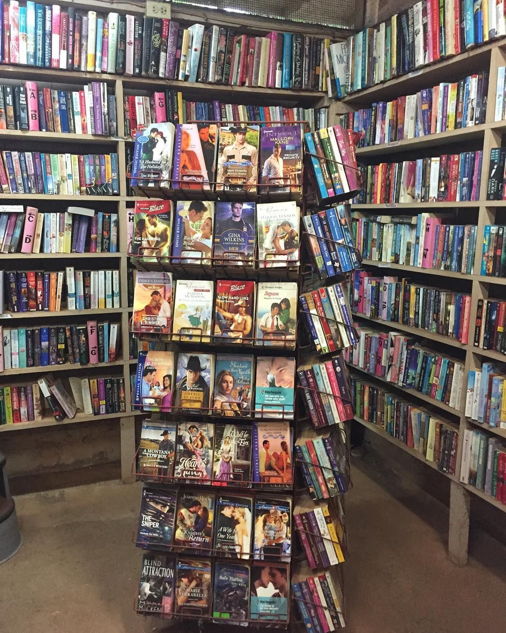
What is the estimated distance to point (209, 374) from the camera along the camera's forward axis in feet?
5.35

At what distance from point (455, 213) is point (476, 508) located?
5.07 ft

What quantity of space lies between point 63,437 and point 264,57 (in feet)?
8.31

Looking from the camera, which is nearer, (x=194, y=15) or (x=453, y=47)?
(x=453, y=47)

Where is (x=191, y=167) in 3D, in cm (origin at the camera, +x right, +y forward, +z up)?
(-21, 160, 50)

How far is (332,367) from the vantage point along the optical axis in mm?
1687

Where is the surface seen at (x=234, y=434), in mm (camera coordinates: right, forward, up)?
(-62, 1637, -405)

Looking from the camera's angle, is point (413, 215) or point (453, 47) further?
point (413, 215)

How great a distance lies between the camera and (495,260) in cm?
199

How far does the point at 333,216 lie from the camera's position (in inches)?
64.9

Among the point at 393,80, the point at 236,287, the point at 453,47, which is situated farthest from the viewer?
the point at 393,80

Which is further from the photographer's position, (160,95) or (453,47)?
(160,95)

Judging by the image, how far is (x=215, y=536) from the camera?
164cm

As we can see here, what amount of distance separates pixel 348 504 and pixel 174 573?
129cm

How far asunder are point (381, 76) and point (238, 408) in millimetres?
1965

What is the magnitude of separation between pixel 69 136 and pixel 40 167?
0.22 metres

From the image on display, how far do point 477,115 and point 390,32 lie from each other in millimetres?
755

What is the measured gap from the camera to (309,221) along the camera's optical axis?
5.34 ft

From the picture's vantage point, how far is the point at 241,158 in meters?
1.59

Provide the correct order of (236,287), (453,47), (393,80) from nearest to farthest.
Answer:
1. (236,287)
2. (453,47)
3. (393,80)

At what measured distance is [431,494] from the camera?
2756 mm

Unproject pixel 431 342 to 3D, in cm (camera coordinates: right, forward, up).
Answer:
(97, 259, -14)

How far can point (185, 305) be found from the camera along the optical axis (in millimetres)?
1605
